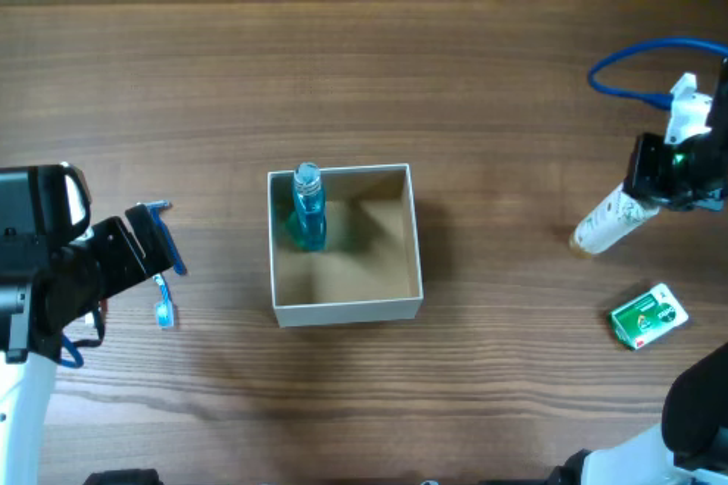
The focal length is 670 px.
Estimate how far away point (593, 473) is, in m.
0.663
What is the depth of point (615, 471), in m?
0.624
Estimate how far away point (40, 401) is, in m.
0.454
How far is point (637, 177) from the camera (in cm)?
70.4
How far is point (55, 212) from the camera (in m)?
0.519
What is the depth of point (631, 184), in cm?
70.3
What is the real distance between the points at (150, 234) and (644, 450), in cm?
48.1
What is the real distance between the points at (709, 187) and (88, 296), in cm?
58.2
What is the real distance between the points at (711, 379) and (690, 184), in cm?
27.2
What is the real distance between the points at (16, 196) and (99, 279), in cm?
11.8
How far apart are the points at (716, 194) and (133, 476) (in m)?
0.681
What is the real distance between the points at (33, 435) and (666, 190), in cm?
63.2
